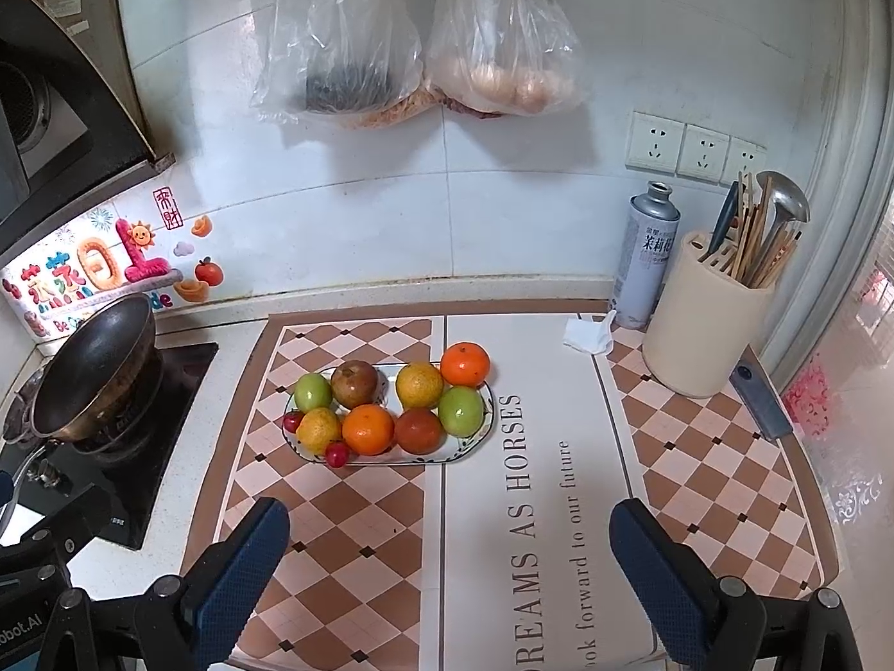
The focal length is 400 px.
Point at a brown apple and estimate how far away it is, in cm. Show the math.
Position in the image: (355, 383)
Endpoints: (330, 384), (377, 384)
Apparent size = 377 − 330 = 47 px
True size ≈ 6.1 cm
Distance = focal length × true size / apparent size = 400 × 6.1 / 47 = 51.9 cm
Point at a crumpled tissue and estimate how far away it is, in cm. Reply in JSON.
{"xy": [592, 335], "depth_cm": 59.8}
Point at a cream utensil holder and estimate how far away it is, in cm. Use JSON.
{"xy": [704, 322], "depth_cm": 43.3}
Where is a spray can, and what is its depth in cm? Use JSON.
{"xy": [647, 255], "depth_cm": 51.1}
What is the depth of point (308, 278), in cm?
65.5
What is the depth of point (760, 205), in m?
0.34
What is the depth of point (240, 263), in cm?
61.6
